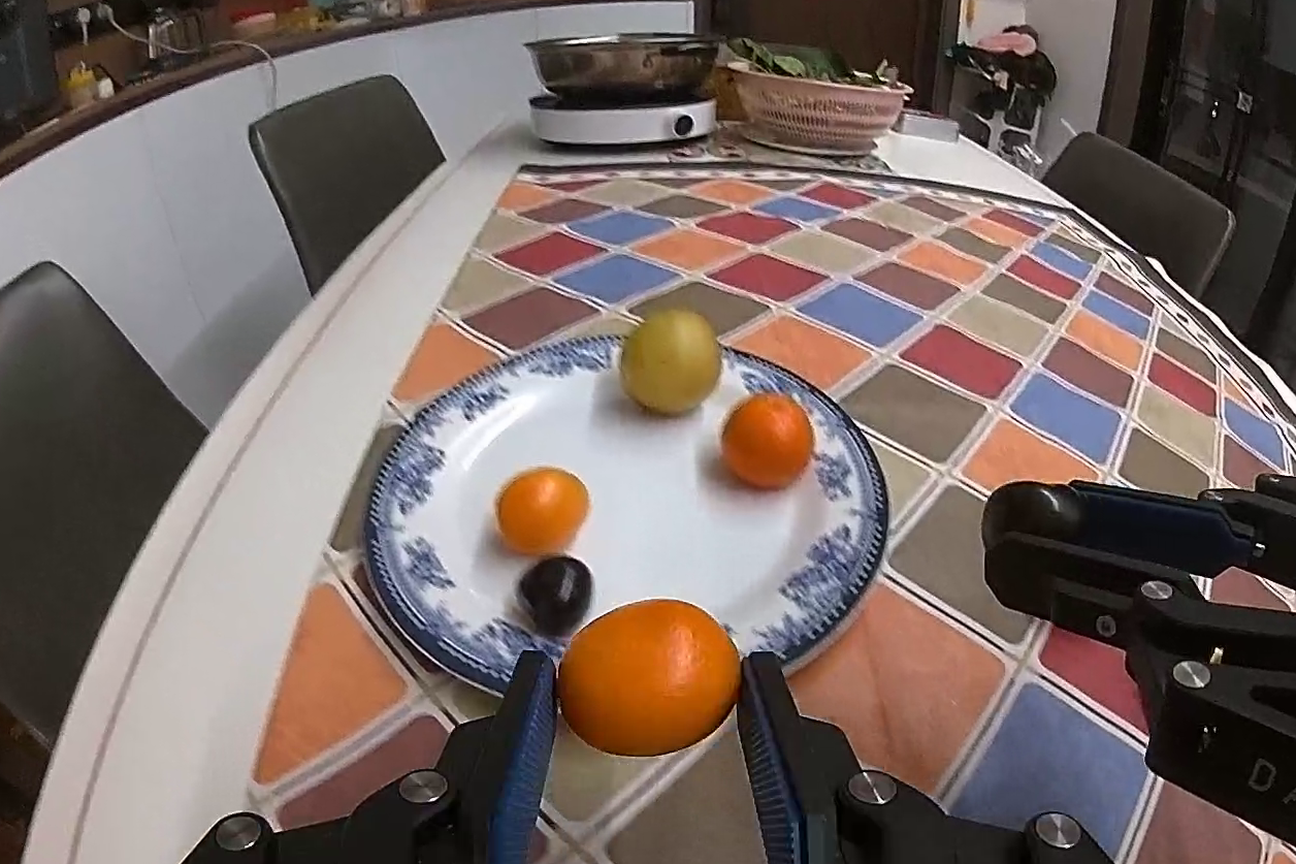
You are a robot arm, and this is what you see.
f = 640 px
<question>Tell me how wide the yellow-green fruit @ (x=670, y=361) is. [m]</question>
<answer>0.047 metres</answer>
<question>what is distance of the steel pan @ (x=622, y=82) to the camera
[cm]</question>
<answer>64.4 centimetres</answer>
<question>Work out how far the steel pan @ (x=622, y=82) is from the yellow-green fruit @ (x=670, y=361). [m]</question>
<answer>0.584 metres</answer>
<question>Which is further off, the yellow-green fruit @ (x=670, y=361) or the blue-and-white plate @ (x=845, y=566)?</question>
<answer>the yellow-green fruit</answer>
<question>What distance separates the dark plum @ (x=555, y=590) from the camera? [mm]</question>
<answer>207 millimetres</answer>
